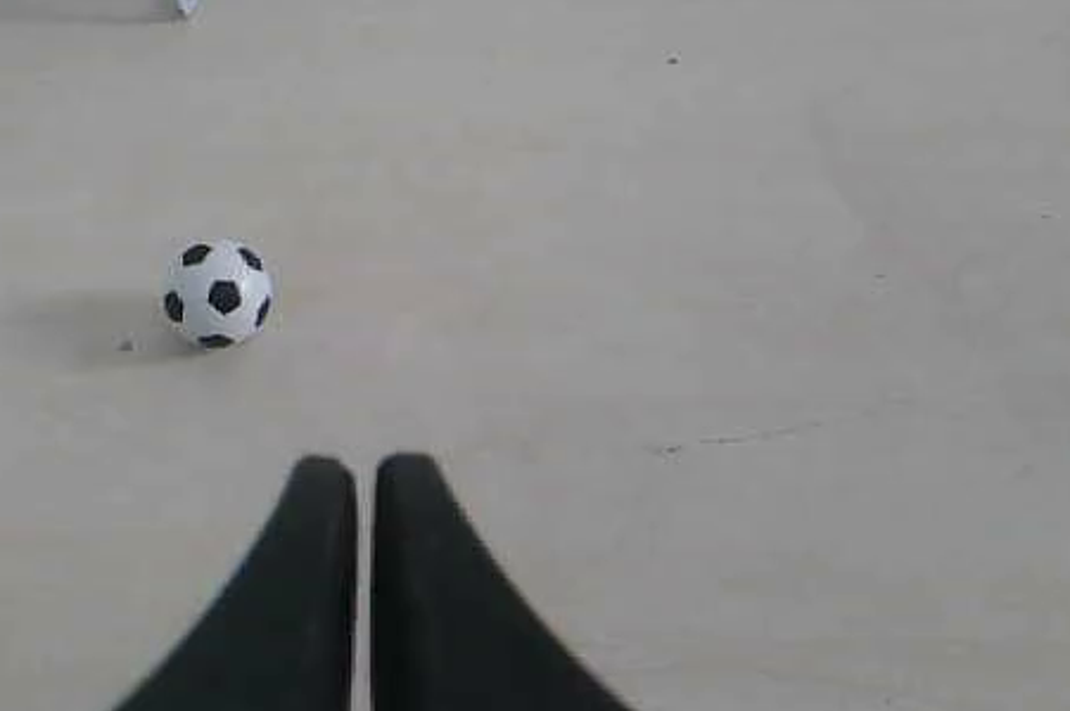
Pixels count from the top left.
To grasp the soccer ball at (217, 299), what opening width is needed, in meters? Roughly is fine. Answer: 0.04m
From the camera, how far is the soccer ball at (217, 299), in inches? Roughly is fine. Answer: Close to 15in.
